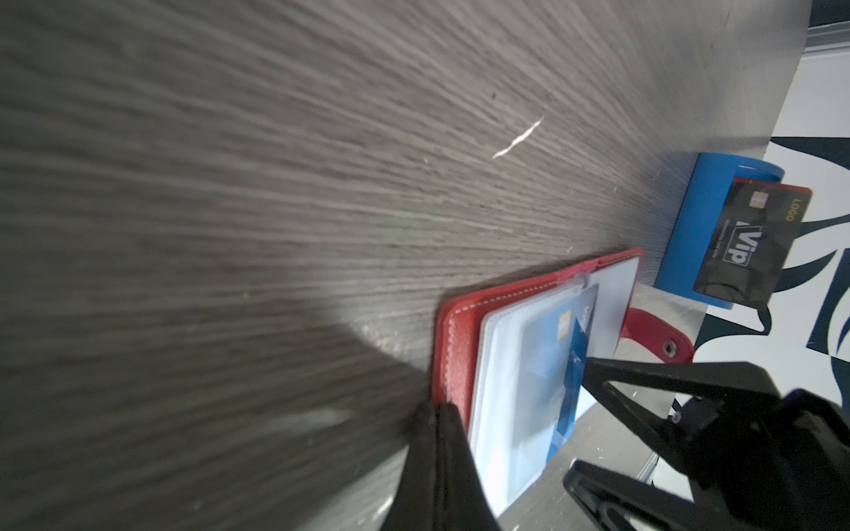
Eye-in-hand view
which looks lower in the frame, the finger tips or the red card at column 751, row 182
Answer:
the finger tips
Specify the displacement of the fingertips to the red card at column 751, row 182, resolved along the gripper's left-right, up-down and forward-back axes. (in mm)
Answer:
right: 236, up: 37 and forward: 154
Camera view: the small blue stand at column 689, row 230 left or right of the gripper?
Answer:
right
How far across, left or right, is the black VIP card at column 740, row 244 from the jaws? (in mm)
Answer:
right: 231
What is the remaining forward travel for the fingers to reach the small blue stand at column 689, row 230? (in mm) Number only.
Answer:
149
